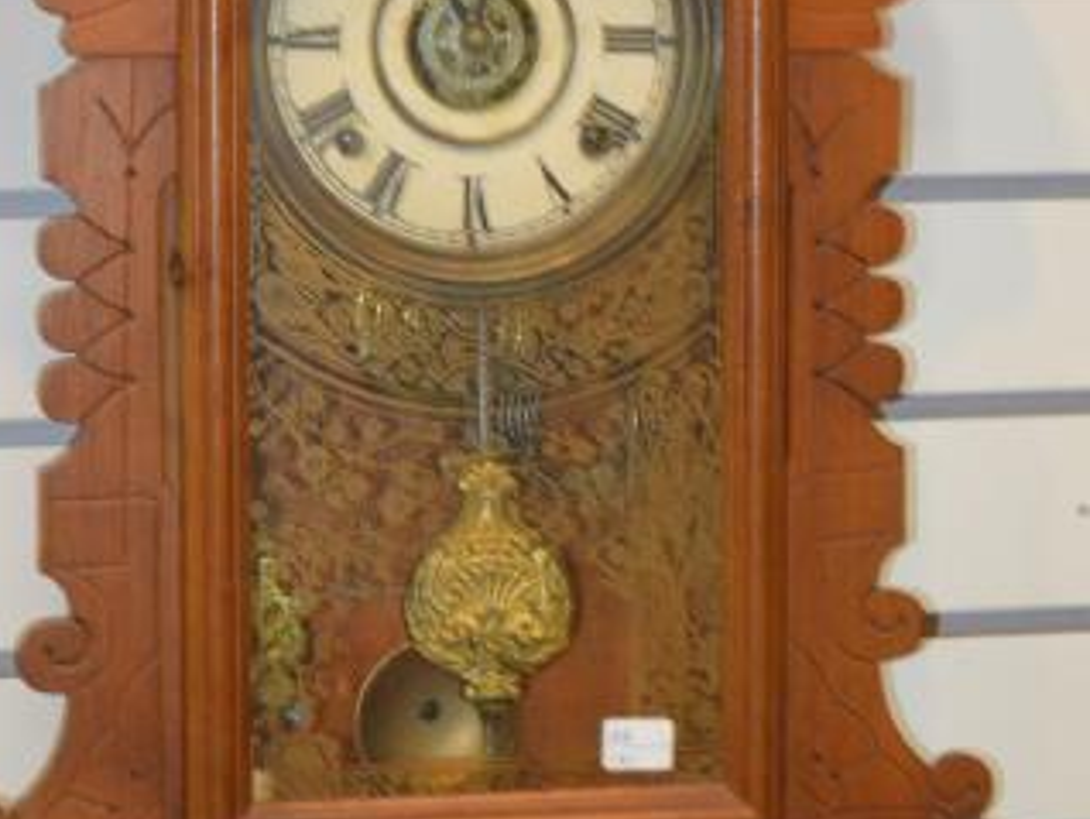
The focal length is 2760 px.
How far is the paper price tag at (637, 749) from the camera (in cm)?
127.3
